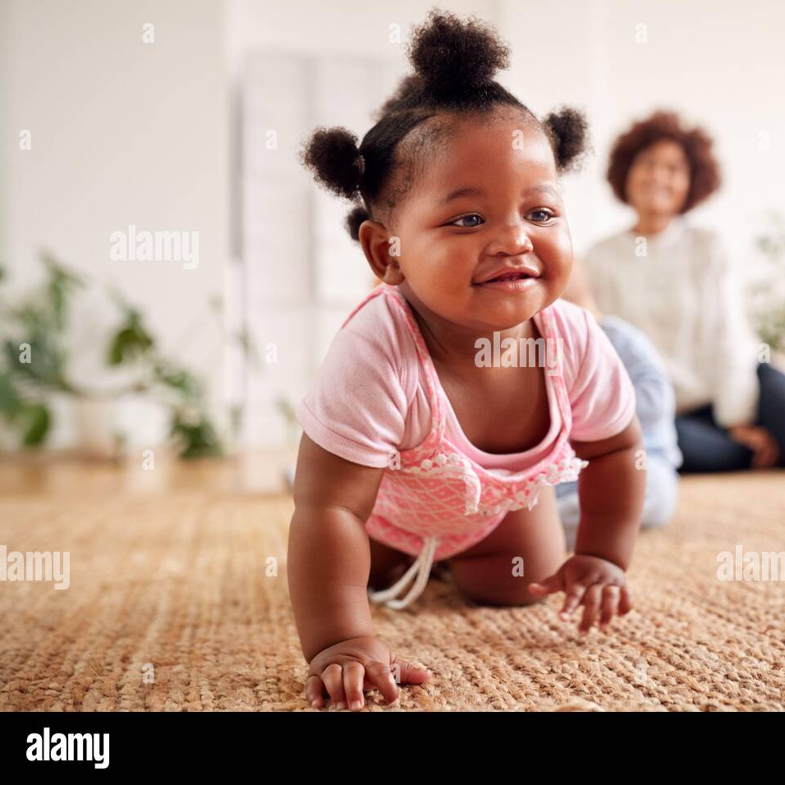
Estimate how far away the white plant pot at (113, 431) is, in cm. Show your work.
Opposite edges: (73, 427), (167, 427)
True span ~ 33.4 cm
Apparent span = 167 - 73 = 94 px
Focal length ~ 910 px
Distance = focal length * true span / apparent span = 910 * 33.4 / 94 = 323.3 cm
